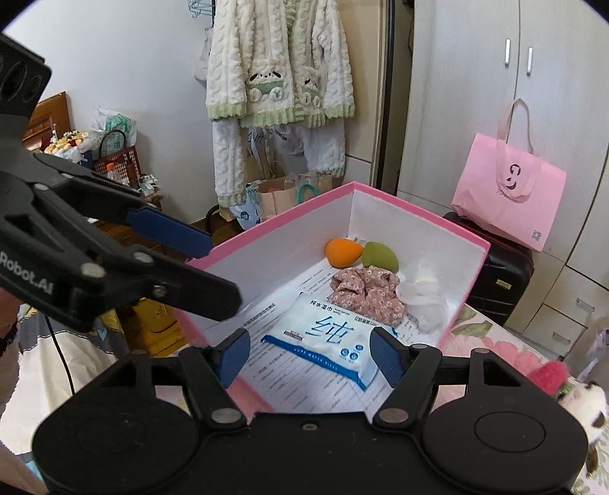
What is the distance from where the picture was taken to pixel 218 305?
11.2cm

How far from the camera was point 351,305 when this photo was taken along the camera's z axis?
318 millimetres

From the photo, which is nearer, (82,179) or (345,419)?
(345,419)

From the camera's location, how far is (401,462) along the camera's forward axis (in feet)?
0.14

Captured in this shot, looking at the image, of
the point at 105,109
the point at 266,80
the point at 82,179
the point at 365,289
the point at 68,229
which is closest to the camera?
the point at 68,229

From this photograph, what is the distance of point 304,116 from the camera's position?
914mm

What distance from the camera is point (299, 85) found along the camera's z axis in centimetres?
83.7

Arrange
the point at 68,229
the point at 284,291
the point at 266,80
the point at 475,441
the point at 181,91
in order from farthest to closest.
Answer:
the point at 181,91 → the point at 266,80 → the point at 284,291 → the point at 68,229 → the point at 475,441

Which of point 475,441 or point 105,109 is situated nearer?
point 475,441

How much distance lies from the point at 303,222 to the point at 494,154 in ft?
2.25

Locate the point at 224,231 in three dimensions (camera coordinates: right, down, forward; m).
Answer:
(-0.505, -0.231, 1.640)

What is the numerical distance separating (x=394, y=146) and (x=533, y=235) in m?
0.67

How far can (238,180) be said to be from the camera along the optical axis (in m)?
0.97

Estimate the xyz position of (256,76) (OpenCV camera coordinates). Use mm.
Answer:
(-165, -611, 736)

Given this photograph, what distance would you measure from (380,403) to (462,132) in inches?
33.81

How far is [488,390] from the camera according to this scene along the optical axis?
0.06m

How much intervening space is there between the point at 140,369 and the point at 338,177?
127.3cm

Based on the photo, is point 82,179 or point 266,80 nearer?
point 82,179

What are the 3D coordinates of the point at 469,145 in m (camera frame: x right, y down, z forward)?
(0.515, -0.400, 0.743)

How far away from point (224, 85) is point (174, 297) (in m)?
0.85

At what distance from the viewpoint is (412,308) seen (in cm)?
30.1

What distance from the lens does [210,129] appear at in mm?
1329

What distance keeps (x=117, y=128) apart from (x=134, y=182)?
0.28 metres
